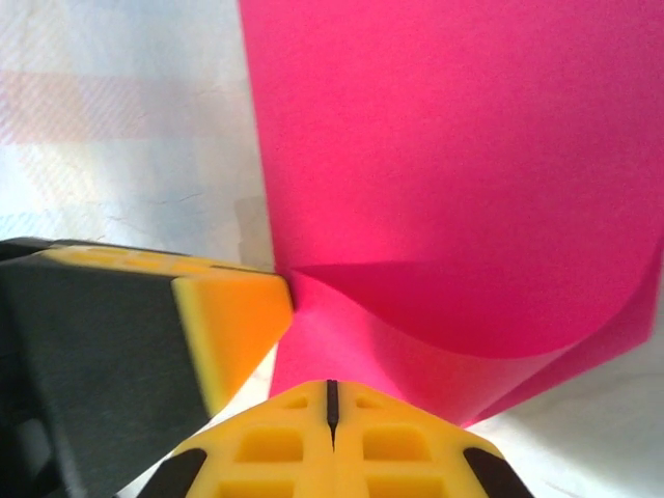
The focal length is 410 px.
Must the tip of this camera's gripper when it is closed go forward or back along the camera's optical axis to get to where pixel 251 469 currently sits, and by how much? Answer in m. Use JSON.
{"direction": "back", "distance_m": 0.035}

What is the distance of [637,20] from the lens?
61mm

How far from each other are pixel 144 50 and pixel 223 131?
51 millimetres

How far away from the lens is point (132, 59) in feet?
0.509

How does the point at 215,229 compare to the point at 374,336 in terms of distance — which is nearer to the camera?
the point at 374,336

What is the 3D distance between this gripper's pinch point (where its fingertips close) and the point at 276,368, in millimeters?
55

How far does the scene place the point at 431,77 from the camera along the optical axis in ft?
0.272

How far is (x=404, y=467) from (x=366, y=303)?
53mm

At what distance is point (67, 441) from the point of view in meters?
0.086

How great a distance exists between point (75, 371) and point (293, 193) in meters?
0.068

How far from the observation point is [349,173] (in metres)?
0.102

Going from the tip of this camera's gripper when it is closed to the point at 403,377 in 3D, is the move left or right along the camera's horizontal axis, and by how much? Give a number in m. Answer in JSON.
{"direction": "right", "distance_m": 0.018}

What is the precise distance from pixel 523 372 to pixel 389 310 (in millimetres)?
33

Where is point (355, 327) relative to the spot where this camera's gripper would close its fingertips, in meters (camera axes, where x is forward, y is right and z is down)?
(0.020, 0.006, -0.014)

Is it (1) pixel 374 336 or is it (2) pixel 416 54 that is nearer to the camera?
(2) pixel 416 54

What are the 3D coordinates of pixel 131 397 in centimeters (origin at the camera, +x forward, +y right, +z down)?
(9.0, -4.4, 3.3)

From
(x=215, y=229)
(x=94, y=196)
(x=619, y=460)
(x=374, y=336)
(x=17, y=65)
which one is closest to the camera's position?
(x=619, y=460)

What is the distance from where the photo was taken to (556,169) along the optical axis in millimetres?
72

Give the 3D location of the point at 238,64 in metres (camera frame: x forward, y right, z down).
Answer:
(0.118, -0.026, -0.054)

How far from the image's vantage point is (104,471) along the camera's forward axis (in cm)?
8.9

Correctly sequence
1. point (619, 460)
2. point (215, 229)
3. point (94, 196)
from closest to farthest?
point (619, 460), point (215, 229), point (94, 196)

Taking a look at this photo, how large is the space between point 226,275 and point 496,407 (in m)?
0.073

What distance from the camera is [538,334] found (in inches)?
3.21

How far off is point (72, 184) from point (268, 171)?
16.4 centimetres

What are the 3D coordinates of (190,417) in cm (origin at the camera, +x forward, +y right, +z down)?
(9.5, -3.2, 3.9)

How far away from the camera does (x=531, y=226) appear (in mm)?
78

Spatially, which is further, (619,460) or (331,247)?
(331,247)
